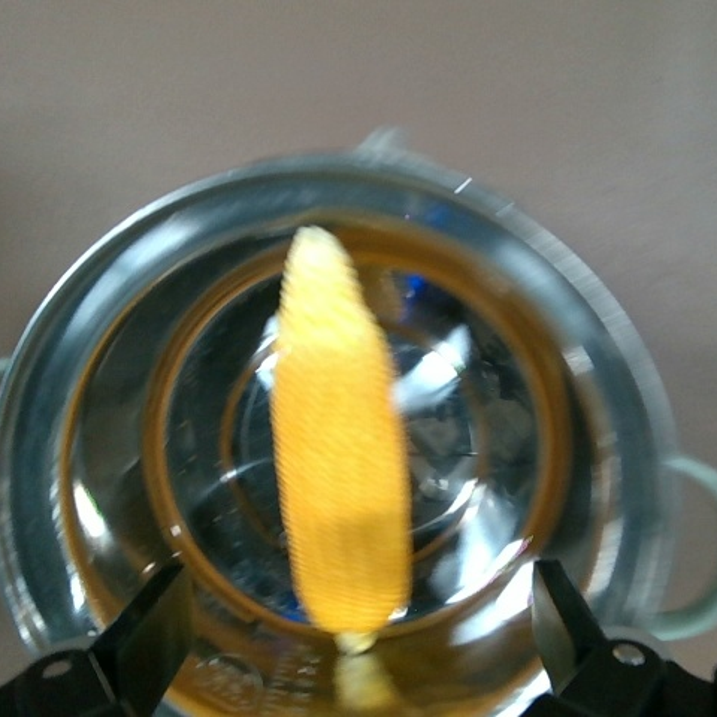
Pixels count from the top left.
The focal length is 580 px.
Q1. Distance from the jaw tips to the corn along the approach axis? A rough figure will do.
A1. 4 centimetres

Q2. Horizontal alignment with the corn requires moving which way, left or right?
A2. Left

